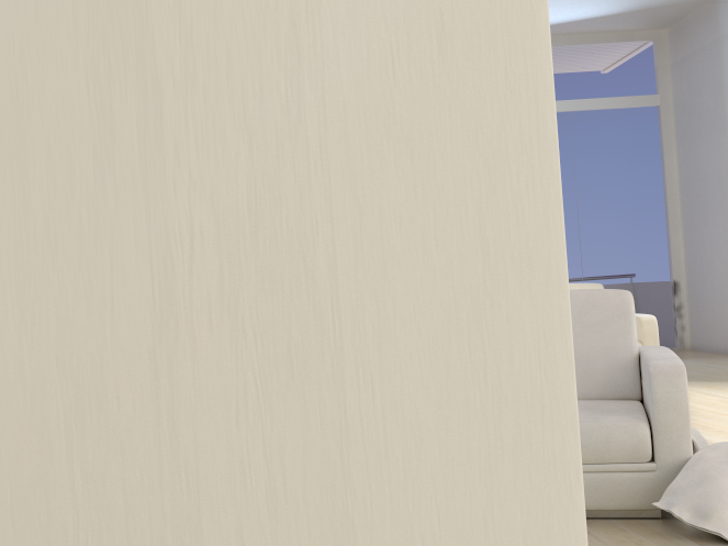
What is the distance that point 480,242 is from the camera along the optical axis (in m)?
0.68

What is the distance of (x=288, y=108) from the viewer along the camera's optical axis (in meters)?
0.66

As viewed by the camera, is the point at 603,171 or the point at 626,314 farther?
the point at 603,171

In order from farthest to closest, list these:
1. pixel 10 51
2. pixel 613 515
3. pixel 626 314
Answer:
pixel 626 314
pixel 613 515
pixel 10 51

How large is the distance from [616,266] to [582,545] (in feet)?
35.2

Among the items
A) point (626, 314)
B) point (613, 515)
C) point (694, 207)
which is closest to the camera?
point (613, 515)

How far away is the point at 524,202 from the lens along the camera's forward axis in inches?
26.9

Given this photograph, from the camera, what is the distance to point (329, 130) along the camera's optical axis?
2.19ft

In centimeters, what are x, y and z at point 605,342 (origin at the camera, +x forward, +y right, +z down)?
(427, 104, 30)

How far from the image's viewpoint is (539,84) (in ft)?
2.25

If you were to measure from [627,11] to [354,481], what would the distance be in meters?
10.4

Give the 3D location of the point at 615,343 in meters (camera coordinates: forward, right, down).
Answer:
(4.26, 1.07, 0.30)

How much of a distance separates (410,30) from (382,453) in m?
0.29

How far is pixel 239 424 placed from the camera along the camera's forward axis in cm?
65

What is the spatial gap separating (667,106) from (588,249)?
6.02 feet

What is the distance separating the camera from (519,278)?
0.68 m

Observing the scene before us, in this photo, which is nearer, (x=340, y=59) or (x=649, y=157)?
(x=340, y=59)

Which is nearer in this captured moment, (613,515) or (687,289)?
(613,515)

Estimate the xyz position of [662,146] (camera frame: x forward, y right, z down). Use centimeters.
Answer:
(1116, 332, -141)

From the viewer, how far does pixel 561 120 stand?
36.2 feet

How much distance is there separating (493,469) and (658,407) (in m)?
3.16

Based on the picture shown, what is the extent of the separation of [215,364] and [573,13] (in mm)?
10123

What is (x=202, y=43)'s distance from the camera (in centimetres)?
66
